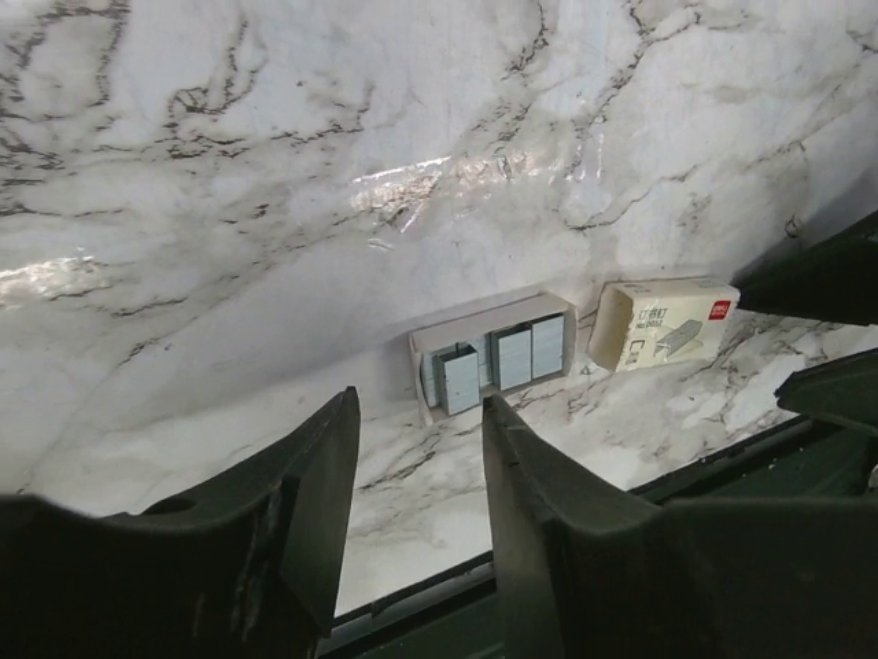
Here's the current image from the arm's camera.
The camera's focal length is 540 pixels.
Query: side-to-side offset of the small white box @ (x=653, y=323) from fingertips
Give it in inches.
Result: 3.3in to the right
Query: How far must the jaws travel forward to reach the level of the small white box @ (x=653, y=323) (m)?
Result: approximately 0.048m
